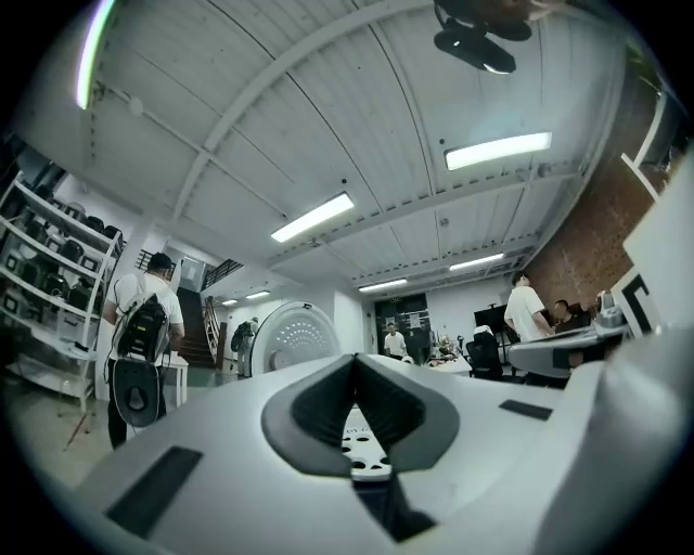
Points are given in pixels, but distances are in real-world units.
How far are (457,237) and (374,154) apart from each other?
2311 mm

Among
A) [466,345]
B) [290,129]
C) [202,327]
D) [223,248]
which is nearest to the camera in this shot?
[290,129]

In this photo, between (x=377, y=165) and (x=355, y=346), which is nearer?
(x=377, y=165)

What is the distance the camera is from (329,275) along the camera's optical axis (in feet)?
13.172

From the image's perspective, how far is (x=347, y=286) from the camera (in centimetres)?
431.6

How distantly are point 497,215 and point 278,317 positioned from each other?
11.309 feet

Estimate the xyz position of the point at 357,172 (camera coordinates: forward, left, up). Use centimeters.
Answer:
(168.6, -7.0, 116.8)

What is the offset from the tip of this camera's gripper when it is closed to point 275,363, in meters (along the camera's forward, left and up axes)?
(0.155, 0.147, -0.111)

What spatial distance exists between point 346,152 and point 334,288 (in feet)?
9.407

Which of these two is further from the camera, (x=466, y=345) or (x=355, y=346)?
(x=355, y=346)

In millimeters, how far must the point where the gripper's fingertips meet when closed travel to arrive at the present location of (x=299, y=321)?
283

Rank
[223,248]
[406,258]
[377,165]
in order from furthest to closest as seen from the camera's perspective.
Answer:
[406,258] > [223,248] > [377,165]

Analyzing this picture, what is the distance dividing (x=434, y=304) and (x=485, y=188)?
3448 millimetres

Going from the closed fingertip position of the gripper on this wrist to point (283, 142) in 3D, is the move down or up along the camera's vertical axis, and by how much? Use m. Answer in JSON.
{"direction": "up", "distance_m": 1.374}

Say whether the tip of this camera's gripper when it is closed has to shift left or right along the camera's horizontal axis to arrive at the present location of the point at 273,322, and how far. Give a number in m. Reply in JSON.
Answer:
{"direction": "left", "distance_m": 0.155}

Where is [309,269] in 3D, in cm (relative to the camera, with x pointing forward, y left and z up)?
(383.5, 99.3, 13.8)

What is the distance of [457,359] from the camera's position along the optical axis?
2.021m

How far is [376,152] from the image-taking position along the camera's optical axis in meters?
1.456

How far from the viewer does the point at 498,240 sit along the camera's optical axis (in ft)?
9.196

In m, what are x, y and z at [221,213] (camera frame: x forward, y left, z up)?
(2.006, 1.954, 0.941)

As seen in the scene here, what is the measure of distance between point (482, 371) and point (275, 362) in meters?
2.279

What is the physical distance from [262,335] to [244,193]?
2.288 m

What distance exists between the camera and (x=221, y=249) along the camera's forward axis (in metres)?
2.519

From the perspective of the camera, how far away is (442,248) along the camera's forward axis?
3159mm

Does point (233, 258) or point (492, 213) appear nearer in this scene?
point (492, 213)

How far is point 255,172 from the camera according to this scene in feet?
5.084

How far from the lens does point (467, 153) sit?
102.4 cm
